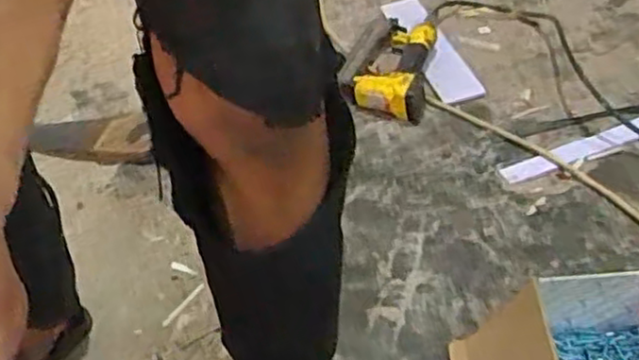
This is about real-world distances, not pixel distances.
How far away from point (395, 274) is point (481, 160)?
26.2cm

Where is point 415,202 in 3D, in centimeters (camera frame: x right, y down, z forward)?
(13.8, 3.3, 98.3)

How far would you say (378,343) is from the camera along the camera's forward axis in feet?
2.637

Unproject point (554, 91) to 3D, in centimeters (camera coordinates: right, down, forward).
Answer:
(39.5, -14.8, 117.1)

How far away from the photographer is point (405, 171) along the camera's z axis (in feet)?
3.381

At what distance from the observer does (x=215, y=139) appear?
0.405 metres

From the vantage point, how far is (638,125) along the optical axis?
3.574 ft

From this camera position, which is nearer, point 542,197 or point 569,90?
point 542,197

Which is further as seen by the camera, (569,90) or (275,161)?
(569,90)

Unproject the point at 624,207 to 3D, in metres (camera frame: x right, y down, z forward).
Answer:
(0.419, 0.038, 0.950)

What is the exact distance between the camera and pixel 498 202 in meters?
0.961

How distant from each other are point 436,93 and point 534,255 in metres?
0.368

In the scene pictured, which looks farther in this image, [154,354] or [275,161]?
[154,354]

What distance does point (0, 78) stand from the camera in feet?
0.840

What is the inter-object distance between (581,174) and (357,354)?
45.5cm

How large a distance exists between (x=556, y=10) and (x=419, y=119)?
0.453 meters

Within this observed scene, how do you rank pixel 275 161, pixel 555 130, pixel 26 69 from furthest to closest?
pixel 555 130, pixel 275 161, pixel 26 69

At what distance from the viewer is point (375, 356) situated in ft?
2.591

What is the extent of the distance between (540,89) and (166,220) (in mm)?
658

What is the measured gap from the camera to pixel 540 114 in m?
1.132

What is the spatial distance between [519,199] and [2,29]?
2.674ft

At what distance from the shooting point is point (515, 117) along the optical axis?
112.5cm

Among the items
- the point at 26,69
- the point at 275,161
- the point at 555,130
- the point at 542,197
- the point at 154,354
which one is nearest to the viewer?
the point at 26,69
